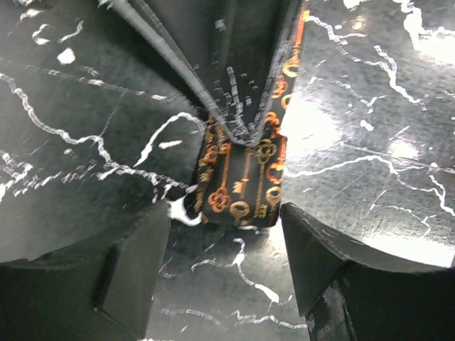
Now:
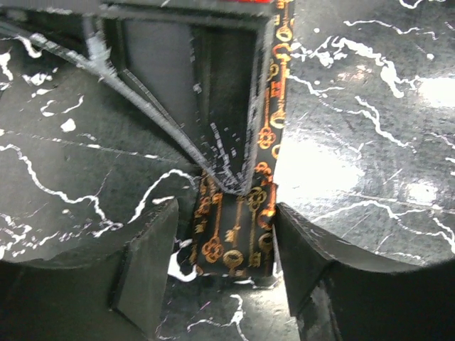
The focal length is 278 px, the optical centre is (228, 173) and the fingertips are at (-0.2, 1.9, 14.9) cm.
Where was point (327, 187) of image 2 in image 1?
[335, 139]
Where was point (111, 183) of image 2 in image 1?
[116, 124]
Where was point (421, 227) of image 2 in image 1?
[417, 183]
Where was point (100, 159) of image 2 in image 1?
[104, 97]
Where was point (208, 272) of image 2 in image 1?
[214, 220]
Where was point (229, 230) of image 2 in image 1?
[237, 182]
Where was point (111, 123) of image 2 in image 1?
[115, 56]
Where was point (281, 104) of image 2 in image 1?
[296, 50]
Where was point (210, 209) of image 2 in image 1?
[217, 159]
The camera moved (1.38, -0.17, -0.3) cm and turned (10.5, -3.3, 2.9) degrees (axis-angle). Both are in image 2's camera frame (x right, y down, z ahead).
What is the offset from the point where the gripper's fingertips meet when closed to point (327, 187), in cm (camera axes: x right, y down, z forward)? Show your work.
Match in image 1: (335, 139)
Lens distortion: small
Corrected for the turn = (335, 139) rotated by (-10.5, 3.3, -2.9) degrees = (352, 184)
Disparity in x = 352 - 327 = 25 px
Pixels from centre = 352 - 228 = 124 px
Depth = (focal length * move right - pixels from centre * move ahead) / disparity = (278 * 1.38 - 124 * (-0.3)) / 25 = (383.64 - (-37.2)) / 25 = 420.84 / 25 = 16.8 cm
Right of the camera = (x - centre x) * depth / focal length = (327 - 228) * 16.8 / 278 = 6.0 cm
Down from the camera = (y - centre y) * depth / focal length = (187 - 173) * 16.8 / 278 = 0.8 cm
From the fingertips = (right, down, depth) - fingertips = (6.0, 0.8, 16.8) - (-0.2, 1.9, 14.9) = (6.2, -1.1, 1.9) cm
Between the fingers? no
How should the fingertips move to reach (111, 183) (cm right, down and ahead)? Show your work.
Match in image 1: (116, 124)
Lens distortion: small
Corrected for the turn = (116, 124) rotated by (-10.5, 3.3, -2.9) degrees = (135, 181)
Disparity in x = 135 - 111 = 24 px
Pixels from centre = 135 - 228 = -93 px
Depth = (focal length * move right - pixels from centre * move ahead) / disparity = (278 * 1.38 - (-93) * (-0.3)) / 24 = (383.64 - 27.9) / 24 = 355.74 / 24 = 14.8 cm
Right of the camera = (x - centre x) * depth / focal length = (111 - 228) * 14.8 / 278 = -6.2 cm
Down from the camera = (y - centre y) * depth / focal length = (183 - 173) * 14.8 / 278 = 0.5 cm
From the fingertips = (right, down, depth) - fingertips = (-6.2, 0.5, 14.8) - (-0.2, 1.9, 14.9) = (-6.0, -1.4, -0.1) cm
Between the fingers? no
